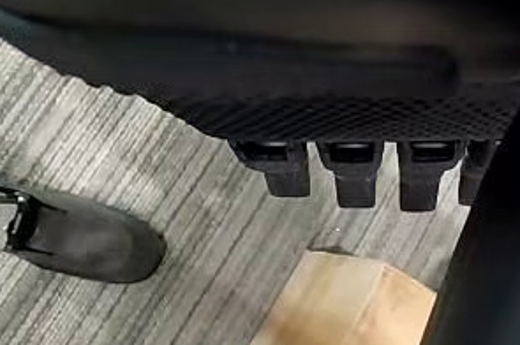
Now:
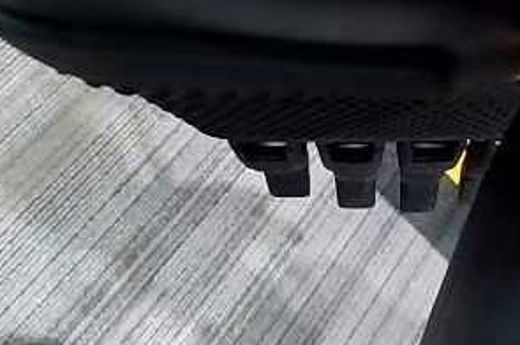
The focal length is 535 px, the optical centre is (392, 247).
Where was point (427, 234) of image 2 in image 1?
hidden
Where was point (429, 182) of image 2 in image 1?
on the gripper
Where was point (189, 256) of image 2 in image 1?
hidden
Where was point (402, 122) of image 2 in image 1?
on the gripper
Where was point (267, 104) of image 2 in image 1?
on the gripper
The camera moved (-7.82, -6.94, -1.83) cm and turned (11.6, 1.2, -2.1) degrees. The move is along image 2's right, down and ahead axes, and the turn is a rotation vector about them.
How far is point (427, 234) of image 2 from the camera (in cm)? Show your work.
Same point in image 1: hidden, so can't triangulate
Estimated depth ≈ 64.4 cm
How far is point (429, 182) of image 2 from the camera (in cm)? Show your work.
Same point in image 1: it moves with the camera, so can't triangulate
Estimated depth ≈ 18.4 cm
